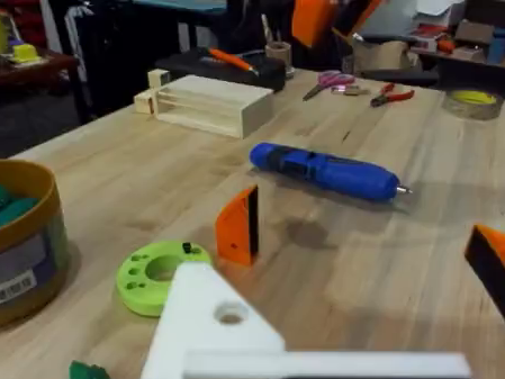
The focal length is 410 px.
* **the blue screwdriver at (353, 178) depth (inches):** 20.0
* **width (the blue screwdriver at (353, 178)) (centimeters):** 4.2
